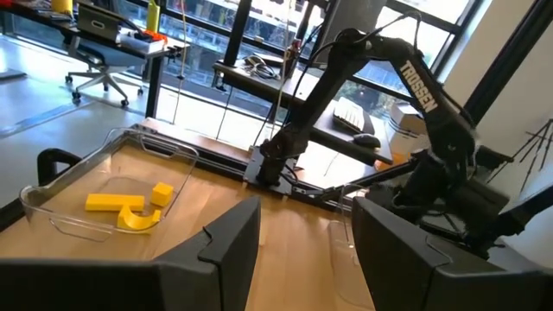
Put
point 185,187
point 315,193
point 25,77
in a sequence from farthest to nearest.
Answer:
point 25,77 → point 315,193 → point 185,187

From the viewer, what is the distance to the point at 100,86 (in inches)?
115.17

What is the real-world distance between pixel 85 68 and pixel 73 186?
332.6cm

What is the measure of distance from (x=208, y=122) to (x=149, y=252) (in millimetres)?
2543

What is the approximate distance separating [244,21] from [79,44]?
90.35 inches

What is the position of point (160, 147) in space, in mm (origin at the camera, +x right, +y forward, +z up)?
(-305, 715, 28)

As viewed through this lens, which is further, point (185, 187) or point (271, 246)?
point (185, 187)

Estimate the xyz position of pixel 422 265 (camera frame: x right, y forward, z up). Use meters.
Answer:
(0.030, 0.058, -0.023)

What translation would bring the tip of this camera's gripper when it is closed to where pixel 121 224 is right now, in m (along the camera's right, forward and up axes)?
(-0.282, 0.368, -0.095)

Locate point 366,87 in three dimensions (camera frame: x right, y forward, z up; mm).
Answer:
(1113, 3539, 895)

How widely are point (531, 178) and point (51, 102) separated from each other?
495.9cm

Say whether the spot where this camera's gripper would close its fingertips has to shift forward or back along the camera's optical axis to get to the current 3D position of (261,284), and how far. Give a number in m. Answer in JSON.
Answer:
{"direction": "forward", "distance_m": 0.370}

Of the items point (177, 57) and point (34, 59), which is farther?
point (34, 59)

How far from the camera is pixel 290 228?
632mm

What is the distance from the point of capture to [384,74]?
3.465 metres

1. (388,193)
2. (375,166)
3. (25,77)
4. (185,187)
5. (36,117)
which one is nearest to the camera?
(388,193)

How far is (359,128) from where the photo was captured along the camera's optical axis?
1.182 metres

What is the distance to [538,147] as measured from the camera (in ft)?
10.112

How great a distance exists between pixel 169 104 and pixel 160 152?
8.039 ft

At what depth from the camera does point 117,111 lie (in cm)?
268.3

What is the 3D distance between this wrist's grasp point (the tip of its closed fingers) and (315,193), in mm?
646

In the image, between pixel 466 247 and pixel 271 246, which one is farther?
pixel 466 247

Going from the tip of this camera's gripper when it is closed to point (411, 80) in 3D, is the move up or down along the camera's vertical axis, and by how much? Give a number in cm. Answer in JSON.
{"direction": "up", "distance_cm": 15.1}

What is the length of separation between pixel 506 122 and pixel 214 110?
10.597ft

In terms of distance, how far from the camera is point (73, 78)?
286.7cm

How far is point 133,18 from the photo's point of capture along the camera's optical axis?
308.6cm

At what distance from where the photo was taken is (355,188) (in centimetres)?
71.2
